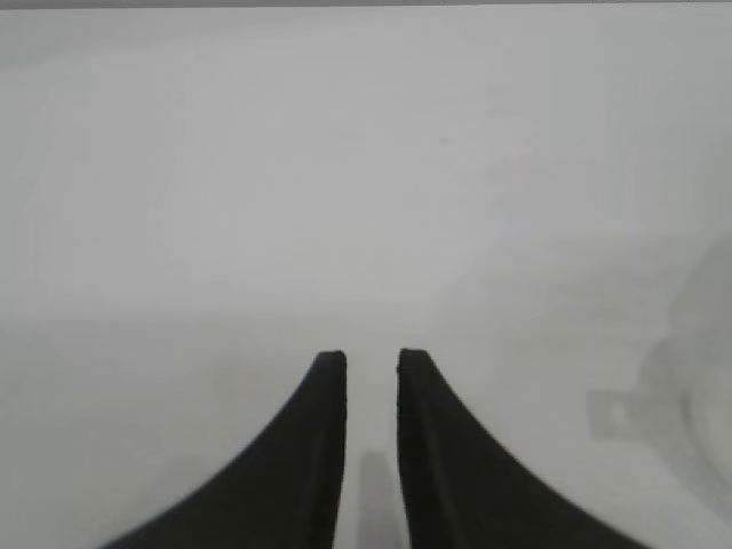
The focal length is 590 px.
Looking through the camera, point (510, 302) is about 8.5 inches away.
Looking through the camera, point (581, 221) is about 9.8 inches away.
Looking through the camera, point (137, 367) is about 7.6 inches away.
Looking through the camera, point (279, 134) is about 11.2 inches away.
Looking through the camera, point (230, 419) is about 7.2 inches away.
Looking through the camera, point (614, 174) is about 10.7 inches away.
